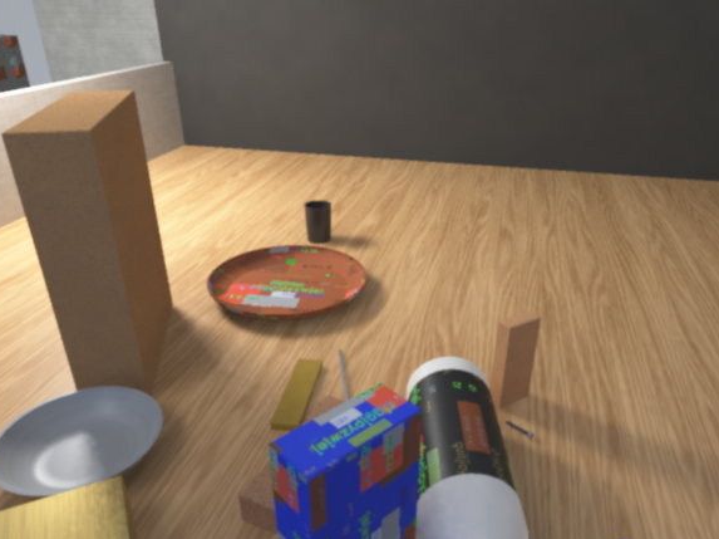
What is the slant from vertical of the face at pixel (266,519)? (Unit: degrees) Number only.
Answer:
0
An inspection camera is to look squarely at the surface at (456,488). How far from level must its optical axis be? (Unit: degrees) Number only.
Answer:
71
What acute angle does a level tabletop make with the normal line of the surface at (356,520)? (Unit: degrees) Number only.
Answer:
0
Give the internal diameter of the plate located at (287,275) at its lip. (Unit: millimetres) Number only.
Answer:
165
